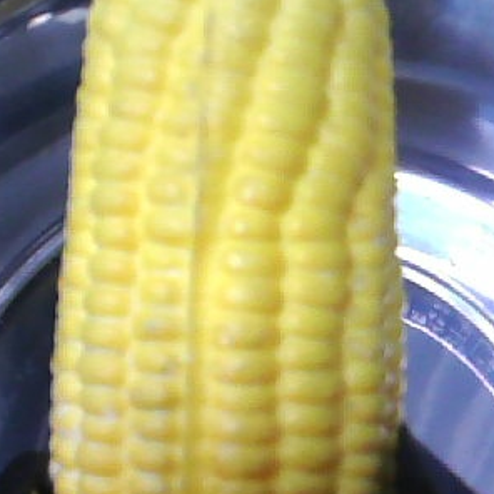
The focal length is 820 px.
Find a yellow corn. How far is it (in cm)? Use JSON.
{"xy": [229, 357], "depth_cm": 9.2}
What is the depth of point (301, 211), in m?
0.10
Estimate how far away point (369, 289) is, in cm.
10.0
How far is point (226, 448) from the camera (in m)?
0.09
